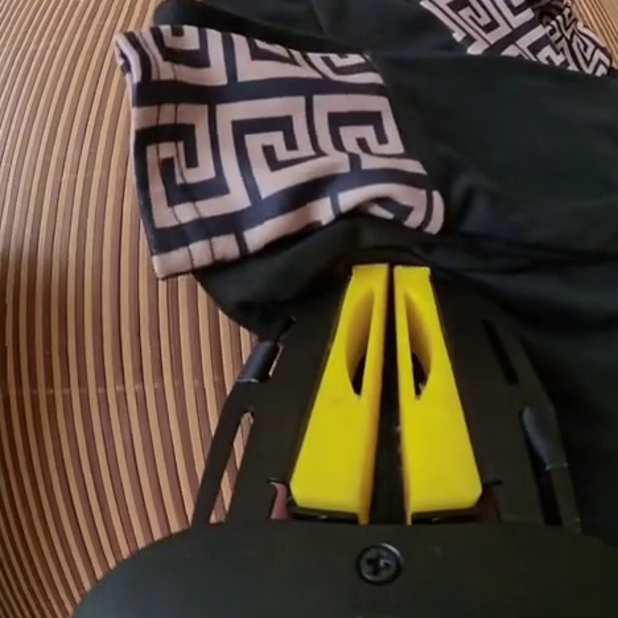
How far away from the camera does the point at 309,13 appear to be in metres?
0.186

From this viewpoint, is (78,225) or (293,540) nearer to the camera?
(293,540)

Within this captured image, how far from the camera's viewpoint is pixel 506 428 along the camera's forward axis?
0.225 ft

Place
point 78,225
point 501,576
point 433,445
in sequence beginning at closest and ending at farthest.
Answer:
point 501,576
point 433,445
point 78,225

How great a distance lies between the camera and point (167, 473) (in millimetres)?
159

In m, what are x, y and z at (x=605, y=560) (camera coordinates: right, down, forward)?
(0.044, 0.042, 0.039)

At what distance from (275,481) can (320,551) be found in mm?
19

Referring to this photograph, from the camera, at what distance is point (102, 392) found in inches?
6.32

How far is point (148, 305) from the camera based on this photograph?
16.8 cm

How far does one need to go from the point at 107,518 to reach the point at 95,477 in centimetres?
2.0

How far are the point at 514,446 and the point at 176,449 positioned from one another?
0.144 m

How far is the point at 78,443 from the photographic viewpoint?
156 mm

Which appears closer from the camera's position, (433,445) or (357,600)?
(357,600)

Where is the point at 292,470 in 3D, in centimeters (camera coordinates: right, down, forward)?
(-0.4, 3.1, 7.0)

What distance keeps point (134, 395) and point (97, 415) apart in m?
0.022

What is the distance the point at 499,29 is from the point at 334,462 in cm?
31.6

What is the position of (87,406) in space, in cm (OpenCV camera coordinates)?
(-10.4, 4.6, 15.9)

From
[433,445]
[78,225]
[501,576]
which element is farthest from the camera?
[78,225]

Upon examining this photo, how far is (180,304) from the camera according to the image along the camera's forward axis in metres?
0.170

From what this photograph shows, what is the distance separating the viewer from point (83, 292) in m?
0.165

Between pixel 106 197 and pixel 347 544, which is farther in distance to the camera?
pixel 106 197

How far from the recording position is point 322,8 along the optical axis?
18.7 centimetres

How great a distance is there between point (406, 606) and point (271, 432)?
43 millimetres
